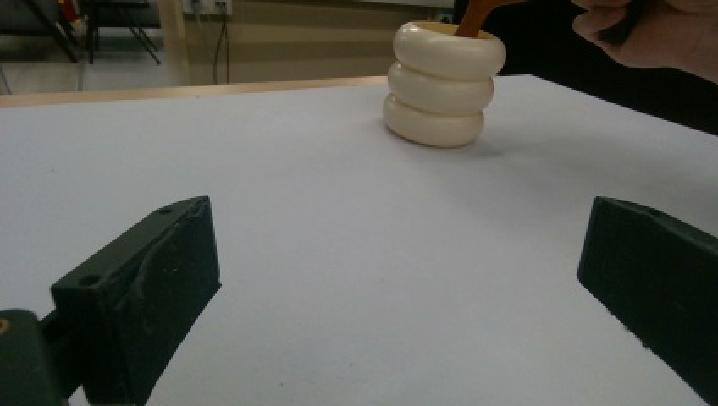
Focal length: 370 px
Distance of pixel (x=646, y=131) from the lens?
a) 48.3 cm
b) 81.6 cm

a) 48.3 cm

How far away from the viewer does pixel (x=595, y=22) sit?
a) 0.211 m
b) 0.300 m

b) 0.300 m

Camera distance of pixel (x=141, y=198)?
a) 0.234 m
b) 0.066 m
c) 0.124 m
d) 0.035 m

a) 0.234 m

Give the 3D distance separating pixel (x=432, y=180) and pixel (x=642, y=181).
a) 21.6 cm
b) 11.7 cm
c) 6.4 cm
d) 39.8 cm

a) 21.6 cm

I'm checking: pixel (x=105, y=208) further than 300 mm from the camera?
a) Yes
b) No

b) No

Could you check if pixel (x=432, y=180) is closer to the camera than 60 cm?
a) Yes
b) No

a) Yes

